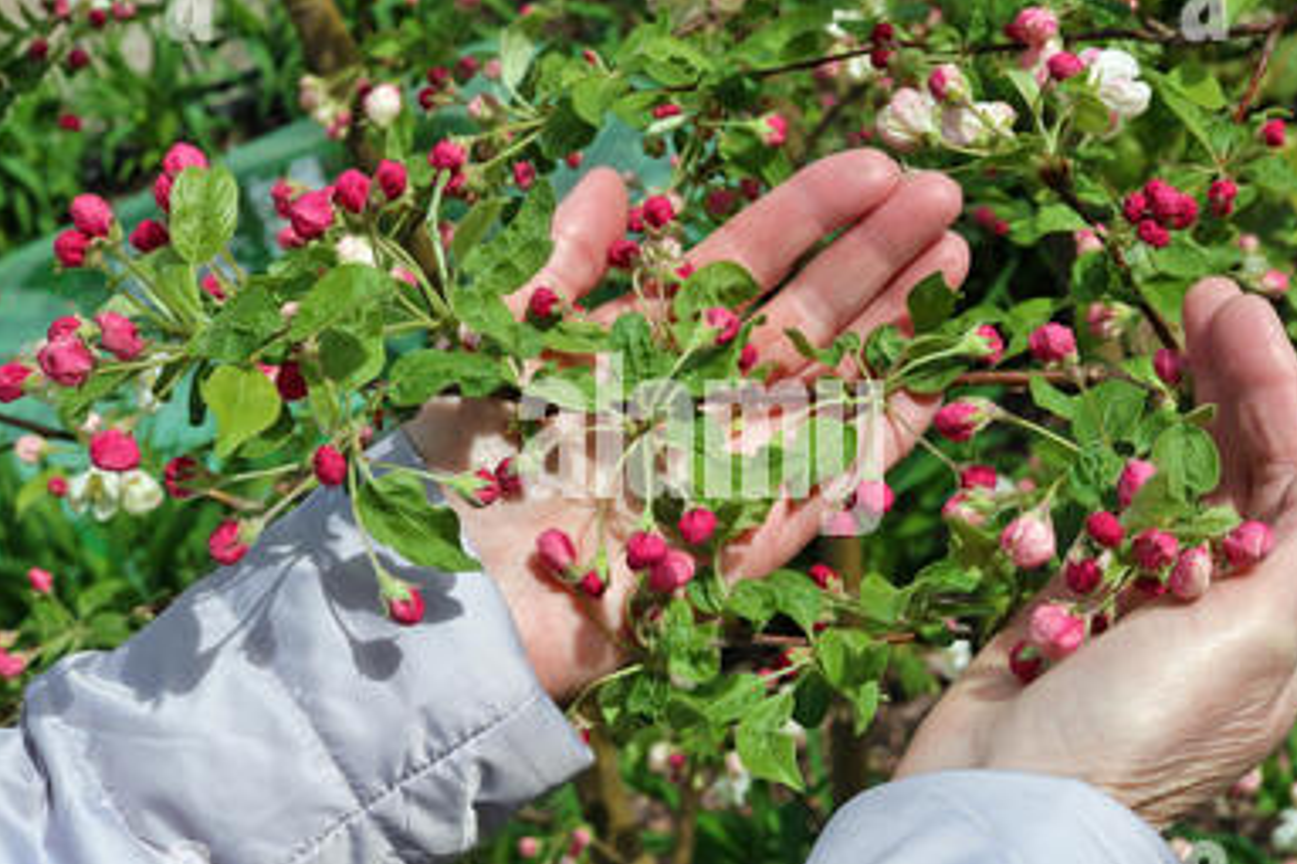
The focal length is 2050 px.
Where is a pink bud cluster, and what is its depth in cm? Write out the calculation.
Location: (1115, 570)
Edge pixels: (1010, 652), (1264, 523)
Apparent size = √((1264 − 1010)² + (652 − 523)²) = 285 px
Real size ≈ 9.0 cm
Depth = focal length × real size / apparent size = 2050 × 9.0 / 285 = 64.7 cm
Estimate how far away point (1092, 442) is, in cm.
66.6
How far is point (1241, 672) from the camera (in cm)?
65.7
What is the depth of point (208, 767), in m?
0.668
